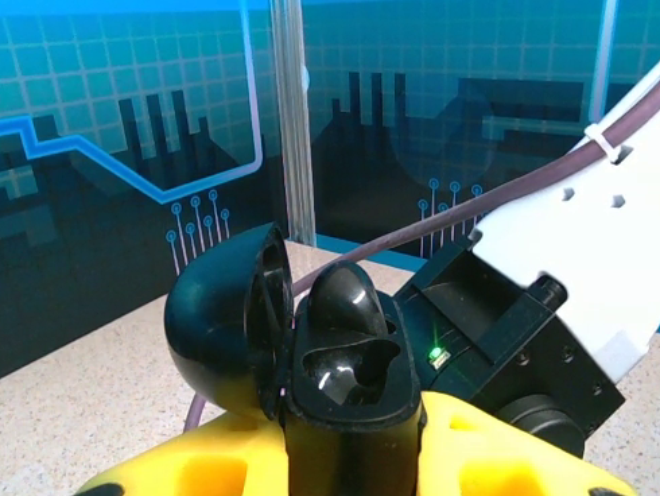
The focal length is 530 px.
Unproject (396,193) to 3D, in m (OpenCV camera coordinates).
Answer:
(0.114, -0.093, 0.893)

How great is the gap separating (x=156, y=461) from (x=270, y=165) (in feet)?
2.980

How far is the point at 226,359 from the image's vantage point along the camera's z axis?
6.8 cm

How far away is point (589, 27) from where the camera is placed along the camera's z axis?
633 mm

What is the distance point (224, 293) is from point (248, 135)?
0.857m

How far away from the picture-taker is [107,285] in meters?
0.737

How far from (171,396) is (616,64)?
0.662 metres

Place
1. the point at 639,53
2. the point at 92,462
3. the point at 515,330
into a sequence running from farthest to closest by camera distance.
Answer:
1. the point at 639,53
2. the point at 92,462
3. the point at 515,330

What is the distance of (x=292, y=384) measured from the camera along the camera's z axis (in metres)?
0.075

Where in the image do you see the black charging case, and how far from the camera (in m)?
(349, 419), 0.068 m

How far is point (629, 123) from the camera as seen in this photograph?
17.7 cm

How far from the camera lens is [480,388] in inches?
6.20

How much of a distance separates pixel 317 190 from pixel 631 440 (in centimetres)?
66.4

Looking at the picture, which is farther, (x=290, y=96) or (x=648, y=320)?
(x=290, y=96)

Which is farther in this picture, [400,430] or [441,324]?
[441,324]

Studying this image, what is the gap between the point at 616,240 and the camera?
0.164 metres

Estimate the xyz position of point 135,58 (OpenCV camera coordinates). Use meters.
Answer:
(-0.263, -0.256, 0.707)

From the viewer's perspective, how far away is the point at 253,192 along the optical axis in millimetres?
932
